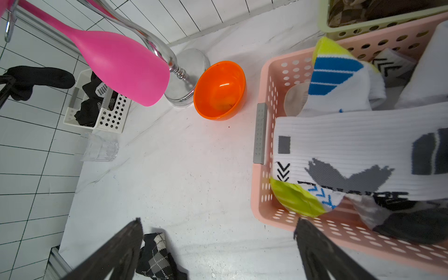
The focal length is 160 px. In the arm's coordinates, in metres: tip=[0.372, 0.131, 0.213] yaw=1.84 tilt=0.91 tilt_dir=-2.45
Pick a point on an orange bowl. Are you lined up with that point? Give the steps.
Orange bowl: pixel (220, 91)
Going straight down, the gripper lands at: (261, 214)
Error right in the image ~ -0.081 m
Error up in the image ~ 0.222 m
Image right, in the arm's axes = (cos(yaw), sin(yaw)) = (cos(1.84), sin(1.84)) = (-0.266, 0.964)
Image up, in the arm's axes = (-sin(yaw), cos(yaw)) = (-0.964, -0.266)
Move = error right * image right + error up * image up = -0.081 * (-0.266, 0.964) + 0.222 * (-0.964, -0.266) = (-0.192, -0.137) m
Goal = tip + move = (0.372, 0.131) + (-0.192, -0.137) = (0.180, -0.006) m
Distance to move = sqrt((-0.192)**2 + (-0.137)**2) = 0.236 m
Lined up (within 0.02 m)? 0.236 >= 0.02, so no
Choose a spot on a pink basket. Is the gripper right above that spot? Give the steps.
Pink basket: pixel (350, 225)
Going straight down, the gripper lands at: (261, 214)
Error right in the image ~ 0.096 m
Error up in the image ~ -0.012 m
Image right, in the arm's axes = (cos(yaw), sin(yaw)) = (cos(1.84), sin(1.84)) = (-0.266, 0.964)
Image up, in the arm's axes = (-sin(yaw), cos(yaw)) = (-0.964, -0.266)
Move = error right * image right + error up * image up = 0.096 * (-0.266, 0.964) + (-0.012) * (-0.964, -0.266) = (-0.014, 0.096) m
Goal = tip + move = (0.372, 0.131) + (-0.014, 0.096) = (0.358, 0.227) m
Distance to move = sqrt((-0.014)**2 + 0.096**2) = 0.097 m
Lined up (within 0.02 m)? 0.097 >= 0.02, so no
